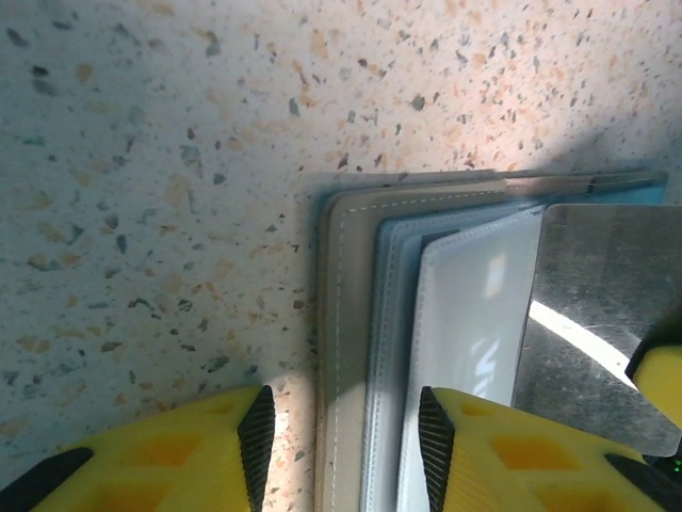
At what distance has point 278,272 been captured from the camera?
86 millimetres

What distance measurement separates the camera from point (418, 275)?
0.09 m

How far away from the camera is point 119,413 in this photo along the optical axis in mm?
76

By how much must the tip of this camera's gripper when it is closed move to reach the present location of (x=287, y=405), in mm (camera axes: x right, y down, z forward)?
(-14, 2, 6)

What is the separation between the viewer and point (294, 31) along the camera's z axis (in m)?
0.07

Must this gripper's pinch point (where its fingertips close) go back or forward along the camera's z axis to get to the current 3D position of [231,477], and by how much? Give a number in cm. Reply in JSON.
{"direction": "back", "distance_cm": 2.9}

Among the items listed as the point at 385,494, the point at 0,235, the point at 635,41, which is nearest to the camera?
the point at 0,235

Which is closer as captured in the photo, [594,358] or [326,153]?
[326,153]

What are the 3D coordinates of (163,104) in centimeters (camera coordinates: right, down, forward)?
(-2.8, -2.4, 6.4)

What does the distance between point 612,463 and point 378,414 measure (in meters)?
0.05

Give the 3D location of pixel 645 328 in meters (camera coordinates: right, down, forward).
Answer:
(0.088, 0.021, 0.119)

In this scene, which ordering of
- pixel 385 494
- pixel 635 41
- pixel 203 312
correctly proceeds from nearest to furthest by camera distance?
pixel 203 312 → pixel 385 494 → pixel 635 41

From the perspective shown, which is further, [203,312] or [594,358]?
[594,358]

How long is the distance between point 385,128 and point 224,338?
5.5 cm

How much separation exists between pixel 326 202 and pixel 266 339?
32mm

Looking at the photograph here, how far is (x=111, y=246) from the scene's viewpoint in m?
0.07

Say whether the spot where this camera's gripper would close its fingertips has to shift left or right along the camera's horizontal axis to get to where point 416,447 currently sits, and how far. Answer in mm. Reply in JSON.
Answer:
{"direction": "right", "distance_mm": 18}

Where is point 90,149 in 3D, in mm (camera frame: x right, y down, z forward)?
(-37, -16, 61)

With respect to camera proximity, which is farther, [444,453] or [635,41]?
[635,41]

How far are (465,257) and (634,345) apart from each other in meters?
0.07

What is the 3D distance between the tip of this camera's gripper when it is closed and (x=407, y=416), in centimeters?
1.8

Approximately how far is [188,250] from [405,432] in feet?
0.23

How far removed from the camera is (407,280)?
0.306 ft

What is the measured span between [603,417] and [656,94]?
0.12 m

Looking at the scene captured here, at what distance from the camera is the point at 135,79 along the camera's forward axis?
0.201 ft

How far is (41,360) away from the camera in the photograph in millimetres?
66

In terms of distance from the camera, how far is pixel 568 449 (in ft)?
0.20
